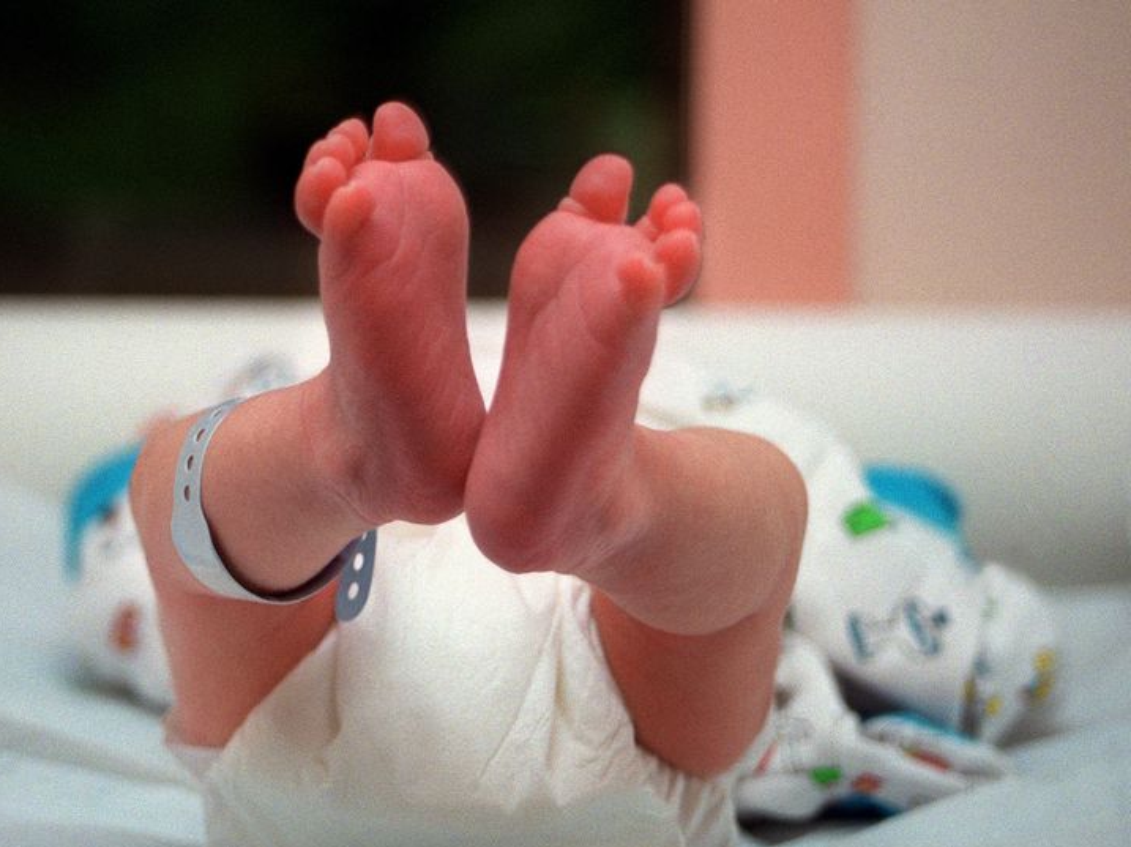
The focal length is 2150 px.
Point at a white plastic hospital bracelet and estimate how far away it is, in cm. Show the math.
Location: (213, 563)
Endpoints: (175, 481), (360, 611)
Size in pixels = sqrt((360 - 175)^2 + (611 - 481)^2) = 226 px
Actual size ≈ 4.2 cm
Depth = focal length * actual size / size in pixels = 2150 * 4.2 / 226 = 40.0 cm
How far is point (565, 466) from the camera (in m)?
0.357
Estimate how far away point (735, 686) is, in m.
0.422
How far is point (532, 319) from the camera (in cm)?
36.7
